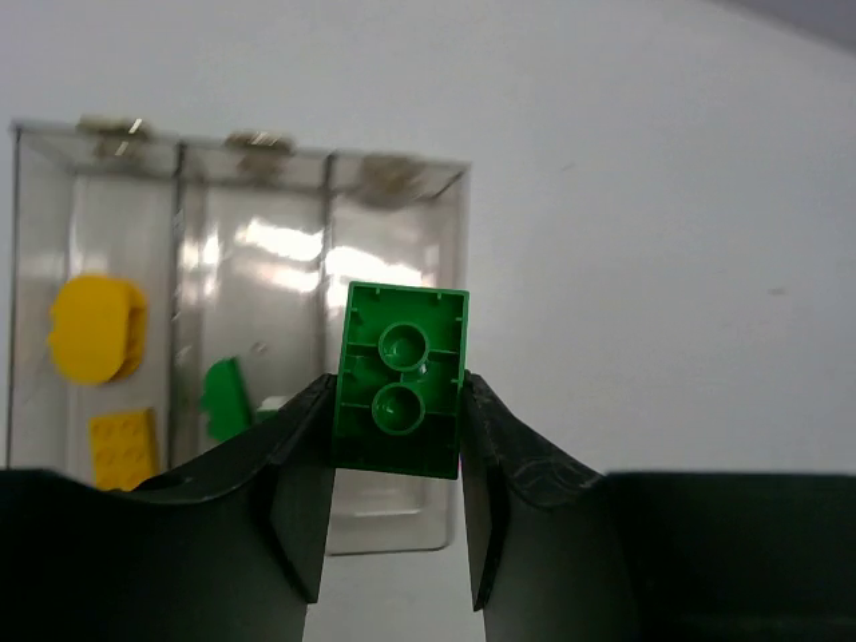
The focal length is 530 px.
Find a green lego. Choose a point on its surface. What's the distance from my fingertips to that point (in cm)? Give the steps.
Where the fingertips would meet: pixel (399, 385), depth ≈ 14.9 cm
Green lego: pixel (399, 384), depth ≈ 12.6 cm
Forward = object depth - fingertip depth = 12.6 - 14.9 = -2.3 cm
Right of the fingertips ≈ 0.1 cm
Down from the fingertips ≈ -0.3 cm
Total distance = √(forward² + right² + down²) = √((-2.3)² + 0.1² + (-0.3)²) = 2.3 cm
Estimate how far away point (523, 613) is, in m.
0.067
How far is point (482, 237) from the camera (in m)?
0.392
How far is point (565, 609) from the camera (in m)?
0.051
